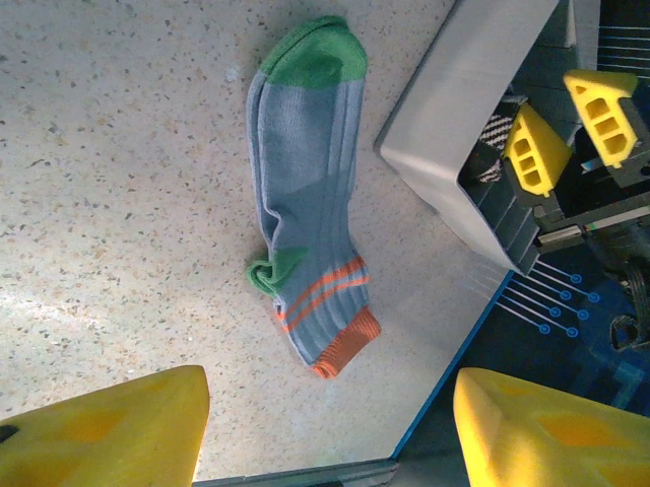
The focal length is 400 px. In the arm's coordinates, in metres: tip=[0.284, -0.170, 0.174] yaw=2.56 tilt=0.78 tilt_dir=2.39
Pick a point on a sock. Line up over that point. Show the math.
Sock: at (303, 106)
Spot straight below the gripper: (98, 180)
Offset right in the picture ≈ 0.119 m
Offset up in the picture ≈ 0.016 m
Picture right, in the arm's axes = (cos(yaw), sin(yaw)) = (cos(2.56), sin(2.56)) = (-0.836, 0.549)
Picture up, in the arm's axes = (-sin(yaw), cos(yaw)) = (-0.549, -0.836)
Move = offset right × picture right + offset up × picture up = 0.119 × (-0.836, 0.549) + 0.016 × (-0.549, -0.836) = (-0.108, 0.052) m
Goal = tip + move = (0.284, -0.170) + (-0.108, 0.052) = (0.176, -0.118) m
Length of the move = √((-0.108)² + 0.052²) = 0.120 m
Lined up already (within 0.02 m)? 0.120 ≥ 0.02, so no
